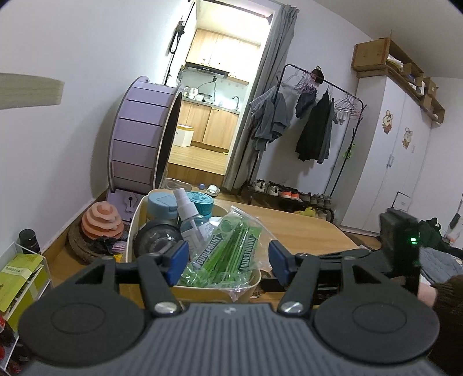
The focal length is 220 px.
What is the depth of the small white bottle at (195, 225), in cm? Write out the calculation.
True span ≈ 7.8 cm
Edges: (180, 188), (204, 248)
Span in pixels = √((204 − 180)² + (248 − 188)²) = 65 px
Distance = focal length × true span ÷ span in pixels = 220 × 7.8 ÷ 65 = 26.4 cm
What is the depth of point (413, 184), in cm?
208.4
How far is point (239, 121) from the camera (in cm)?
216.2
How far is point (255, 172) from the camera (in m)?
2.132
